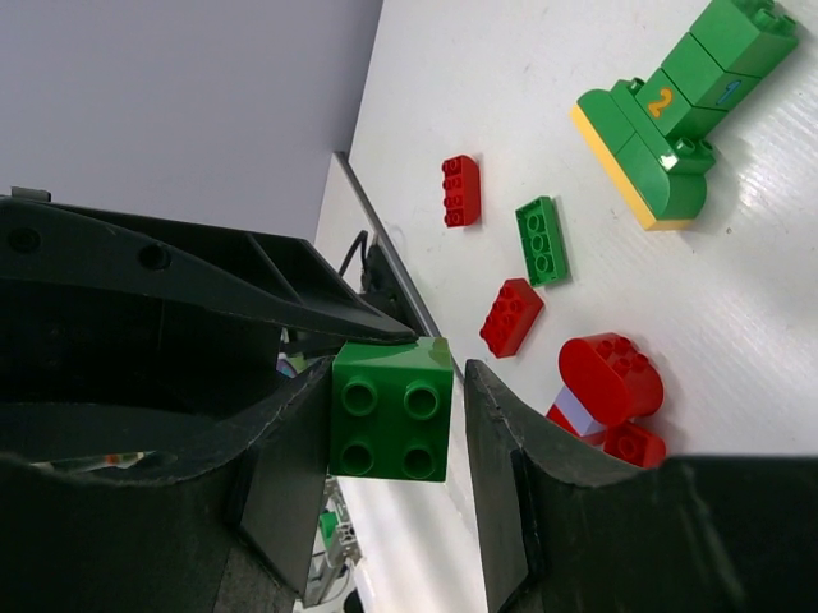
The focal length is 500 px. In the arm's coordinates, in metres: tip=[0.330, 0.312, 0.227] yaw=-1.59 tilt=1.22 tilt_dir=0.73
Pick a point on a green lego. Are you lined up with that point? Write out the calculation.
Green lego: at (706, 83)
Spot straight below the gripper: (782, 318)
Gap right in the image ≈ -0.022 m
Gap up in the image ≈ 0.113 m
Image right, in the arm's axes = (cos(yaw), sin(yaw)) = (cos(-1.59), sin(-1.59)) = (-0.019, -1.000)
Image up, in the arm's axes = (-sin(yaw), cos(yaw)) = (1.000, -0.019)
Move = gap right × image right + gap up × image up = -0.022 × (-0.019, -1.000) + 0.113 × (1.000, -0.019) = (0.113, 0.020) m
Goal = tip + move = (0.330, 0.312) + (0.113, 0.020) = (0.443, 0.332) m
Length of the move = √(0.113² + 0.020²) = 0.115 m
Lined up (within 0.02 m)? 0.115 ≥ 0.02, so no
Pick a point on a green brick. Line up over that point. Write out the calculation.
Green brick: at (390, 390)
Spot straight below the gripper: (782, 318)
Gap right in the image ≈ 0.015 m (measured parallel to the ground, though from here the point appears left of the landing spot)
Gap up in the image ≈ -0.002 m
Image right, in the arm's axes = (cos(yaw), sin(yaw)) = (cos(-1.59), sin(-1.59)) = (-0.019, -1.000)
Image up, in the arm's axes = (-sin(yaw), cos(yaw)) = (1.000, -0.019)
Move = gap right × image right + gap up × image up = 0.015 × (-0.019, -1.000) + (-0.002) × (1.000, -0.019) = (-0.002, -0.015) m
Goal = tip + move = (0.330, 0.312) + (-0.002, -0.015) = (0.328, 0.297) m
Length of the move = √((-0.002)² + (-0.015)²) = 0.015 m
Lined up before the move (within 0.02 m)? 0.015 < 0.02, so yes
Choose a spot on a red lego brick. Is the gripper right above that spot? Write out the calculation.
Red lego brick: at (518, 305)
Spot straight below the gripper: (782, 318)
Gap right in the image ≈ -0.181 m
Gap up in the image ≈ -0.011 m (measured parallel to the ground, though from here the point appears above the landing spot)
Image right, in the arm's axes = (cos(yaw), sin(yaw)) = (cos(-1.59), sin(-1.59)) = (-0.019, -1.000)
Image up, in the arm's axes = (-sin(yaw), cos(yaw)) = (1.000, -0.019)
Move = gap right × image right + gap up × image up = -0.181 × (-0.019, -1.000) + (-0.011) × (1.000, -0.019) = (-0.008, 0.181) m
Goal = tip + move = (0.330, 0.312) + (-0.008, 0.181) = (0.322, 0.493) m
Length of the move = √((-0.008)² + 0.181²) = 0.181 m
Lined up (within 0.02 m)? 0.181 ≥ 0.02, so no
